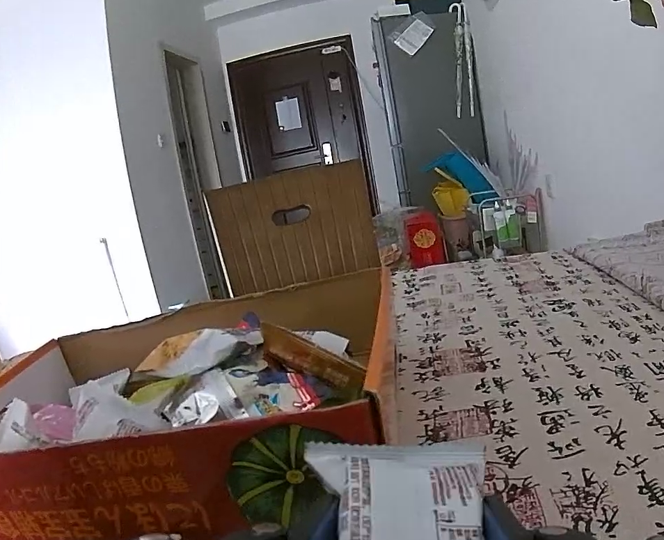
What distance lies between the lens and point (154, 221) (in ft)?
9.793

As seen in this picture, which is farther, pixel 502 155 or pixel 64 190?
pixel 64 190

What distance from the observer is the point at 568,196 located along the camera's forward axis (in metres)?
1.595

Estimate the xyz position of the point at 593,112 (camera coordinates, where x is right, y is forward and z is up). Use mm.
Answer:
(692, 1267, 472)

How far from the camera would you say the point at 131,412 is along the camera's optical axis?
0.255m

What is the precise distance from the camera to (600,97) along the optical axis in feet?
3.955

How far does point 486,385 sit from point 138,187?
2854 millimetres

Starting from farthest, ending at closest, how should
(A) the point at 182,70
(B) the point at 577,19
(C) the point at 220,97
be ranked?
1. (C) the point at 220,97
2. (A) the point at 182,70
3. (B) the point at 577,19

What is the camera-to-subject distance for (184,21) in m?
3.791

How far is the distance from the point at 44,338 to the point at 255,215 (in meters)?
2.412

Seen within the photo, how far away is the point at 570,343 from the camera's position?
13.97 inches

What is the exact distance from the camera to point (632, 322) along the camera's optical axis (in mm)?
374

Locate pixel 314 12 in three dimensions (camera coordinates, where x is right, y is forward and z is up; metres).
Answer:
(-0.235, 4.393, 2.399)

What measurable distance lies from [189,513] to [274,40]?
4.872 meters

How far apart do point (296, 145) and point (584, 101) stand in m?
3.653

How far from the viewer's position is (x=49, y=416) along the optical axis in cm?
31.2

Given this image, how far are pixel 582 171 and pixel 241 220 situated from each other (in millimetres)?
1002

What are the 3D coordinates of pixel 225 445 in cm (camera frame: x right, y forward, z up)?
(-4.4, 19.4, -6.7)

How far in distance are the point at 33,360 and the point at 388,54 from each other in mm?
2870

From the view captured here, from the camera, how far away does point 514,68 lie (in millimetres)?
1981

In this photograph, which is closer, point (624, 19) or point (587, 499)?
point (587, 499)

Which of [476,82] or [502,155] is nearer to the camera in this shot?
[502,155]

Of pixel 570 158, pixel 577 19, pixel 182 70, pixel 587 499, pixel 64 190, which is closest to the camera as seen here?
pixel 587 499
